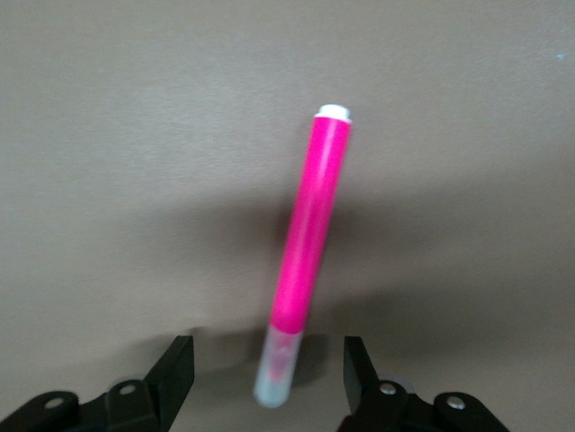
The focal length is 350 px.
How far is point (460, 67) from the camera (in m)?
0.138
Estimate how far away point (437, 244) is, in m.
0.150
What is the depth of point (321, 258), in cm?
15.0
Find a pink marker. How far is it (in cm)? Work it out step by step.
Location: (310, 247)
Endpoints: (269, 407), (336, 104)
Size in pixels = sqrt((336 - 269)^2 + (407 - 104)^2) = 310 px
Real size: about 13.0 cm
Distance from the camera = focal length * real size / size in pixels = 350 * 13.0 / 310 = 14.7 cm
